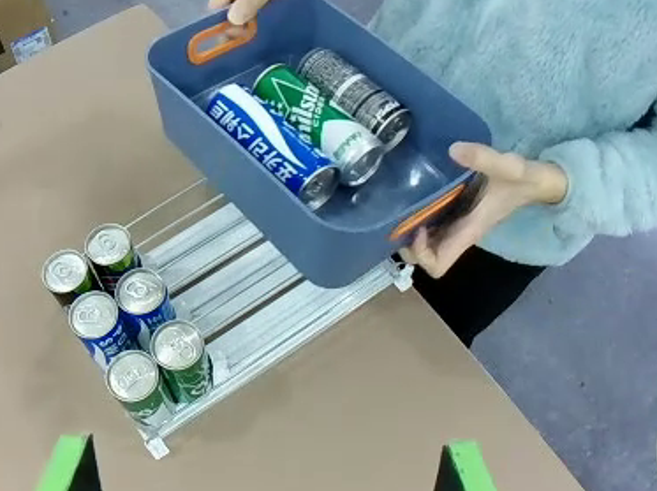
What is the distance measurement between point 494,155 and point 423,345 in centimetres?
30.9

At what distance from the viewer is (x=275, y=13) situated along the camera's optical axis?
620 millimetres

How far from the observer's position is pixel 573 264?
1919 millimetres

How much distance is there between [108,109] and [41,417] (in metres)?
0.474

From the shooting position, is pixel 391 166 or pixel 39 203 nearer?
pixel 391 166

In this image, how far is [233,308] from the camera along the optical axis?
0.758m

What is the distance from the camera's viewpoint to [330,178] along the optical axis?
1.889 feet

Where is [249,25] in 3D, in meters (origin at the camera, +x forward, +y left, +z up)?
(0.596, 0.074, 0.218)

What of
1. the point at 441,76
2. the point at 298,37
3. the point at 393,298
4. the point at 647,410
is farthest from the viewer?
the point at 647,410

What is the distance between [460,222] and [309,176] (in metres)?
0.141

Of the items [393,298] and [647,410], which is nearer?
[393,298]

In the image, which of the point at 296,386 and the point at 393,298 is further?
the point at 393,298

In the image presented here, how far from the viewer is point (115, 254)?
25.48 inches

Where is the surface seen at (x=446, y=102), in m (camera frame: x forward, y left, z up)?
(0.587, -0.113, 0.135)

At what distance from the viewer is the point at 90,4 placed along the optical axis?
2247 millimetres

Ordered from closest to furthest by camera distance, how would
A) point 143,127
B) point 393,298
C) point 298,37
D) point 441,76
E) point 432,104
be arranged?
1. point 432,104
2. point 298,37
3. point 441,76
4. point 393,298
5. point 143,127

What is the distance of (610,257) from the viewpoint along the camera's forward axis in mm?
1944

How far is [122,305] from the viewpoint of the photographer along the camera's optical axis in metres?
0.603

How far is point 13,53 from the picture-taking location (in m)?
1.972

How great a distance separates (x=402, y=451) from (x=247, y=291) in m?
0.269

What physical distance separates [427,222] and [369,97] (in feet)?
0.449

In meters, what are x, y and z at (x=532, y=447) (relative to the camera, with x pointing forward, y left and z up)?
(0.709, -0.250, -0.238)

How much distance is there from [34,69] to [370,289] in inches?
25.81
